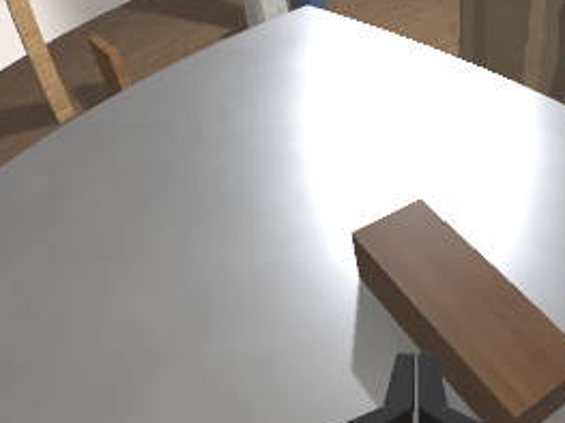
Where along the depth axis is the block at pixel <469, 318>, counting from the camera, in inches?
about 8 in
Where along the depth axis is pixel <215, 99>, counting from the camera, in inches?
about 19 in
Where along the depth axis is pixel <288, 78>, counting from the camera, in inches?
about 19 in
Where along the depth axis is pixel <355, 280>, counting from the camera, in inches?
about 11 in
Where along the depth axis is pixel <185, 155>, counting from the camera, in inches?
about 16 in
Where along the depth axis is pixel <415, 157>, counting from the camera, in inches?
about 14 in
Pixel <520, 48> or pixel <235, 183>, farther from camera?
pixel <520, 48>
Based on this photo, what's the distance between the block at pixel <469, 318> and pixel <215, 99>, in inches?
about 13 in
